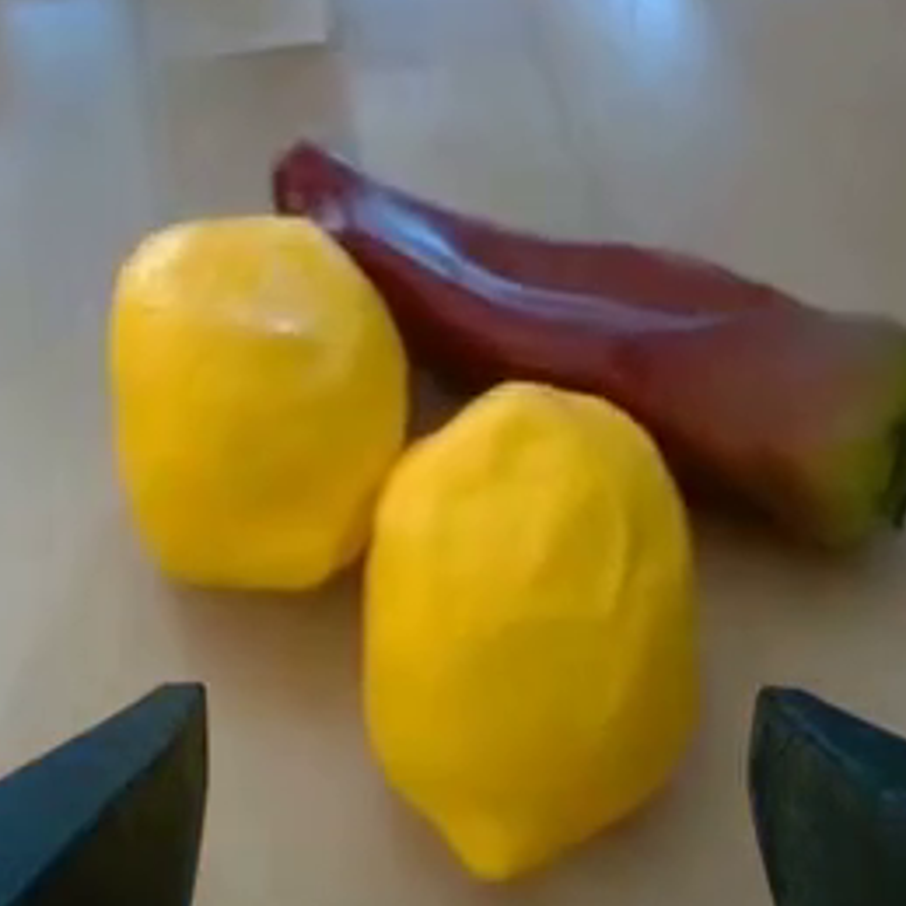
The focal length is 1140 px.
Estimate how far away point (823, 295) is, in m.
0.224
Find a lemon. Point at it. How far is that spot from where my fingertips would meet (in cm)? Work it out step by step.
Where the fingertips would meet: at (492, 730), depth ≈ 11.0 cm
Lemon: at (529, 606), depth ≈ 14.0 cm
Forward = object depth - fingertip depth = 14.0 - 11.0 = 3.0 cm
Right of the fingertips ≈ 0.7 cm
Down from the fingertips ≈ -1.0 cm
Straight-line distance = sqrt(forward^2 + right^2 + down^2) = sqrt(3.0^2 + 0.7^2 + (-1.0)^2) = 3.2 cm
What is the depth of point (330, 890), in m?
0.162
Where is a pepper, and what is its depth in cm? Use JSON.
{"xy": [785, 397], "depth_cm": 16.9}
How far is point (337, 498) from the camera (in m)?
0.163
